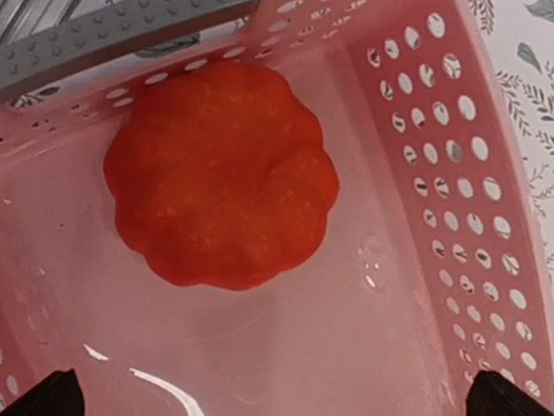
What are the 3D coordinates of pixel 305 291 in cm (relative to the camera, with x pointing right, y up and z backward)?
(1.3, -3.8, -20.6)

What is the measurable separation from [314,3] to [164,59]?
5.0cm

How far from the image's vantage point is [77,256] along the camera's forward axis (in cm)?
18.3

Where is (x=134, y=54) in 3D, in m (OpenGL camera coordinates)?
(-0.040, 0.043, -0.119)

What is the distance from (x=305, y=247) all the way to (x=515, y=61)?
18.0cm

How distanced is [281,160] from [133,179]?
4.6cm

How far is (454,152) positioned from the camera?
16.1 centimetres

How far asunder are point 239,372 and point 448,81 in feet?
0.500

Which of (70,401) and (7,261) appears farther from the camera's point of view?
(7,261)

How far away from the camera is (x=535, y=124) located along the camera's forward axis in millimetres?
236

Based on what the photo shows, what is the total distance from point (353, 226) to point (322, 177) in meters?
0.064

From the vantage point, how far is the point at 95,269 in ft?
0.608

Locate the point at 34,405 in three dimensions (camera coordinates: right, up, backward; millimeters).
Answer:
(-48, -40, -77)

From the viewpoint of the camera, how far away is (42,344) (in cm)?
18.2

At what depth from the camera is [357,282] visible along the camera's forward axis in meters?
0.212

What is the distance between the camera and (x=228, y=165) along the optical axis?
0.445 ft

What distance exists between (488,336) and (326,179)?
0.341ft

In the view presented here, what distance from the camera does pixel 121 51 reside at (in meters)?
0.113

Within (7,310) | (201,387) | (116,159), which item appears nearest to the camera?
(116,159)

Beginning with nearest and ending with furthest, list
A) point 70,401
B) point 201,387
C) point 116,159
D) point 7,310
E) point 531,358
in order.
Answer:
1. point 70,401
2. point 116,159
3. point 531,358
4. point 7,310
5. point 201,387

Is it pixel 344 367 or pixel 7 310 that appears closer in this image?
pixel 7 310

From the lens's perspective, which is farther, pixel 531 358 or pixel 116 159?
pixel 531 358

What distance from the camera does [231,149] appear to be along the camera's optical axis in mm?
137
